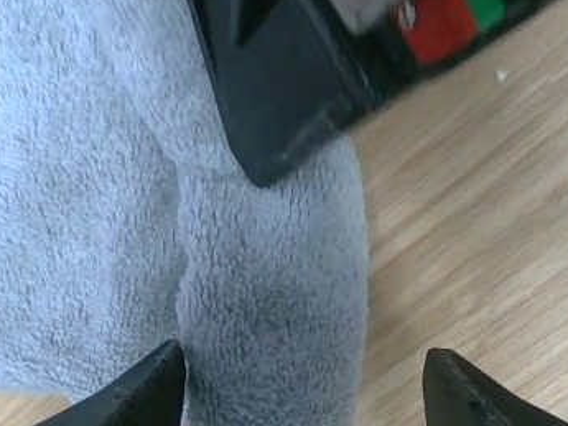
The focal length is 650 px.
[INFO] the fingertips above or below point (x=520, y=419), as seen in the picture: Above.
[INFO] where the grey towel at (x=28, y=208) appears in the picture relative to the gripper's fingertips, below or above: Above.
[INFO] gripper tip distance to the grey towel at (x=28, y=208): 0.085 m.
